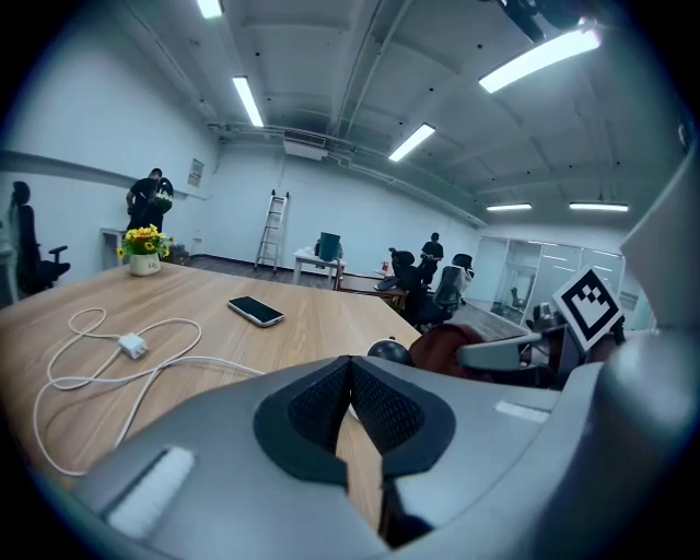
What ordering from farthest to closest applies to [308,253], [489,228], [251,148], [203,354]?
1. [489,228]
2. [251,148]
3. [308,253]
4. [203,354]

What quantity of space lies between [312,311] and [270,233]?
3747mm

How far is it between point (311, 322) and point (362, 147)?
144.93 inches

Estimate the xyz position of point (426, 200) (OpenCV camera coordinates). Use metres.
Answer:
(2.233, -2.203, 4.294)

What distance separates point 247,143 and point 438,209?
5482mm

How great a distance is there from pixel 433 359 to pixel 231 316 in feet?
1.42

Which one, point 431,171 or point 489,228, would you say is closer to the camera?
point 431,171

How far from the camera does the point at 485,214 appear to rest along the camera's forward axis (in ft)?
14.65

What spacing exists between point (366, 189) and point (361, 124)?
1549mm

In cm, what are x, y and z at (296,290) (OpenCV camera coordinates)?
(-21.1, 5.6, 65.9)

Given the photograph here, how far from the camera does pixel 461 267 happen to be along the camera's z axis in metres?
1.91

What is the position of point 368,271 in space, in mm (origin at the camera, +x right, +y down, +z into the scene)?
(505, -131, 4293)

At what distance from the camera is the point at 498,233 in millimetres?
4106

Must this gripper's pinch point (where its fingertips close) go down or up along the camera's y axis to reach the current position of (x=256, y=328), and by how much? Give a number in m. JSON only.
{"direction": "down", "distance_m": 0.065}

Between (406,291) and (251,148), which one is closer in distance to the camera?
(406,291)

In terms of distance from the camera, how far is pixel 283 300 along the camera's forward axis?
534 mm

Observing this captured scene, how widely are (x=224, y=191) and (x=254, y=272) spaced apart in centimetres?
220.0

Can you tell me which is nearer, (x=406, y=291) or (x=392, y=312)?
(x=392, y=312)

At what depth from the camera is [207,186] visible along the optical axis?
9.523 feet

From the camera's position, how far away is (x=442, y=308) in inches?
61.76

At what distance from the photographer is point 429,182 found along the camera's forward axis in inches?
153.26

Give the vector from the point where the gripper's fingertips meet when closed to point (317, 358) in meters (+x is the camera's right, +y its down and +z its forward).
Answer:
(-0.068, 0.104, 0.189)

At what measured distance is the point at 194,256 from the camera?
10.092ft

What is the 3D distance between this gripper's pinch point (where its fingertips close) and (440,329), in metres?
0.14

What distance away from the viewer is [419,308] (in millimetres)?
1576

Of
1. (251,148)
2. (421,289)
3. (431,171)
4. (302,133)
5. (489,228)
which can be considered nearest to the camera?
(421,289)

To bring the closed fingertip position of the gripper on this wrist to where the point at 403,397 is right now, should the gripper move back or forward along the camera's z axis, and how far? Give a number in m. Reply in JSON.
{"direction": "back", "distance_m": 0.042}
